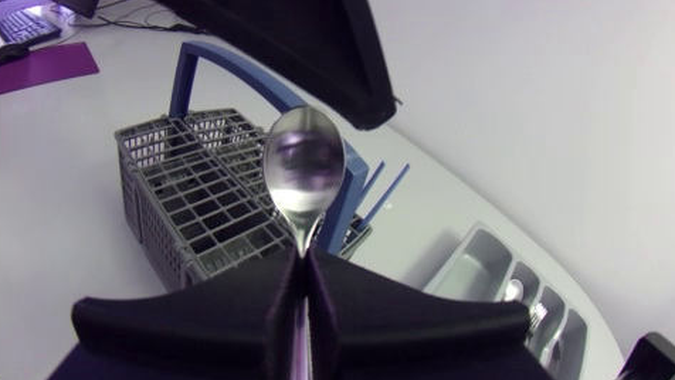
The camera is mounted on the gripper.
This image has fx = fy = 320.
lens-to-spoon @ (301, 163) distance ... 107 mm.
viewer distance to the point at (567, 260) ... 588 mm.
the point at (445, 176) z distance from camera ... 683 mm.
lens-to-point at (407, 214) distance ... 526 mm.
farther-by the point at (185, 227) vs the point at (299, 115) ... 101 mm.
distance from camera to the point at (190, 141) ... 286 mm.
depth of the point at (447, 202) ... 603 mm.
